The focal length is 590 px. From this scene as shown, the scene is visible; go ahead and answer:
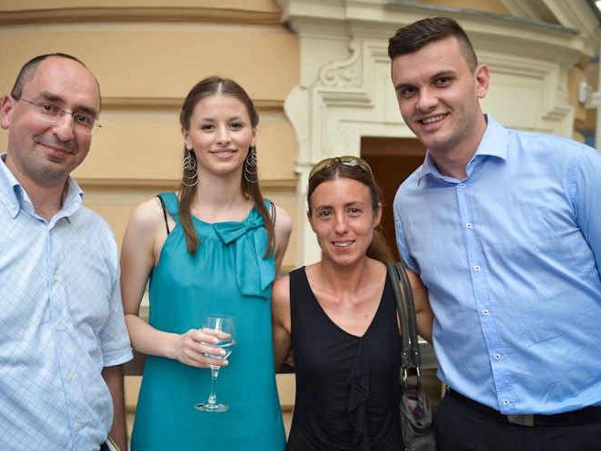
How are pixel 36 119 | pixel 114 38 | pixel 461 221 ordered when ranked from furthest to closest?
pixel 114 38, pixel 461 221, pixel 36 119

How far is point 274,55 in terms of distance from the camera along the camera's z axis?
4.03 meters

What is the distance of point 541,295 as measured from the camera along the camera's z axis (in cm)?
194

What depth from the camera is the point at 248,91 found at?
401 centimetres

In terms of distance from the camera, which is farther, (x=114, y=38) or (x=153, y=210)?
(x=114, y=38)

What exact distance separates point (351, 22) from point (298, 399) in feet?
9.09

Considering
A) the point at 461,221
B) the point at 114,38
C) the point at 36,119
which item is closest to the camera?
the point at 36,119

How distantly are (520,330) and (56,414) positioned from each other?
4.73ft

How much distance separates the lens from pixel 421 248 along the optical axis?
217 centimetres

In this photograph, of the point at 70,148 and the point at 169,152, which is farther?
the point at 169,152

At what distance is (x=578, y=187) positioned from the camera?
1926mm

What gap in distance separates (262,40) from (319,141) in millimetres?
783

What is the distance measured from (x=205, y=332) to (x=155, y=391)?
16.5 inches

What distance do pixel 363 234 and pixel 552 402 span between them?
0.81m

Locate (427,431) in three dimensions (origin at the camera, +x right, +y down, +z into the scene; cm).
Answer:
(45, 73, 211)

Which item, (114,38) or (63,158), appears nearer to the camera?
(63,158)

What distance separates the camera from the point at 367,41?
13.4ft

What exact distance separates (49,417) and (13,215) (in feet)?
1.90

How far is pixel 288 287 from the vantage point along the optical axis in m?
2.21

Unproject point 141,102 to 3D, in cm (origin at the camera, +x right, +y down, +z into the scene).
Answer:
(-108, -84, 400)

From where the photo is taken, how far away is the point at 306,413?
2.08 meters

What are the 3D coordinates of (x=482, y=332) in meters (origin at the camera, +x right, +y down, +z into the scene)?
(0.60, 0.35, 1.98)

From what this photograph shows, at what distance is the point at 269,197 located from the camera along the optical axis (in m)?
4.13
